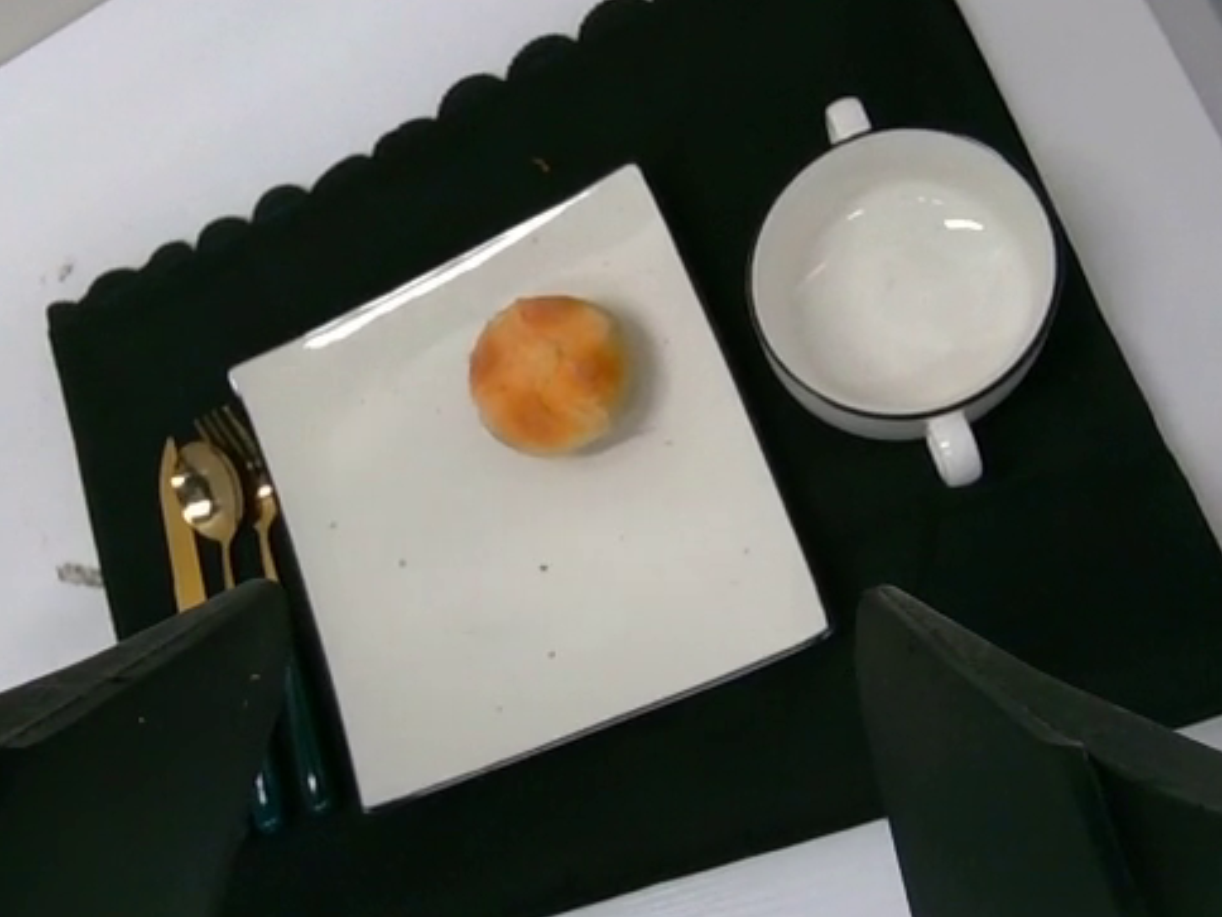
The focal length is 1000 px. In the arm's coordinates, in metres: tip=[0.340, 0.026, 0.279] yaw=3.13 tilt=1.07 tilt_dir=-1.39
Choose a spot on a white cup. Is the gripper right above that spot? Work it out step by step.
White cup: at (905, 261)
Where the gripper would land: (804, 634)
Offset right in the image ~ 0.042 m
Offset up in the image ~ 0.144 m
Image right, in the arm's axes = (cos(yaw), sin(yaw)) = (cos(3.13), sin(3.13)) = (-1.000, 0.012)
Image up, in the arm's axes = (-sin(yaw), cos(yaw)) = (-0.012, -1.000)
Move = offset right * image right + offset up * image up = 0.042 * (-1.000, 0.012) + 0.144 * (-0.012, -1.000) = (-0.044, -0.143) m
Target = tip + move = (0.340, 0.026) + (-0.044, -0.143) = (0.296, -0.117) m
Distance to move = sqrt((-0.044)**2 + (-0.143)**2) = 0.150 m
Lined up (within 0.02 m)? 0.150 >= 0.02, so no
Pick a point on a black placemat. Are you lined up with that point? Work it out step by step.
Black placemat: at (1079, 557)
Where the gripper would land: (804, 634)
Offset right in the image ~ 0.098 m
Offset up in the image ~ 0.027 m
Image right, in the arm's axes = (cos(yaw), sin(yaw)) = (cos(3.13), sin(3.13)) = (-1.000, 0.012)
Image up, in the arm's axes = (-sin(yaw), cos(yaw)) = (-0.012, -1.000)
Move = offset right * image right + offset up * image up = 0.098 * (-1.000, 0.012) + 0.027 * (-0.012, -1.000) = (-0.098, -0.026) m
Target = tip + move = (0.340, 0.026) + (-0.098, -0.026) = (0.242, 0.000) m
Distance to move = sqrt((-0.098)**2 + (-0.026)**2) = 0.101 m
Lined up (within 0.02 m)? 0.101 >= 0.02, so no
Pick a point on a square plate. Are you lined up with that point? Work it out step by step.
Square plate: at (508, 599)
Where the gripper would land: (804, 634)
Offset right in the image ~ -0.125 m
Offset up in the image ~ 0.015 m
Image right, in the arm's axes = (cos(yaw), sin(yaw)) = (cos(3.13), sin(3.13)) = (-1.000, 0.012)
Image up, in the arm's axes = (-sin(yaw), cos(yaw)) = (-0.012, -1.000)
Move = offset right * image right + offset up * image up = -0.125 * (-1.000, 0.012) + 0.015 * (-0.012, -1.000) = (0.125, -0.017) m
Target = tip + move = (0.340, 0.026) + (0.125, -0.017) = (0.465, 0.009) m
Distance to move = sqrt(0.125**2 + (-0.017)**2) = 0.126 m
Lined up (within 0.02 m)? 0.126 >= 0.02, so no
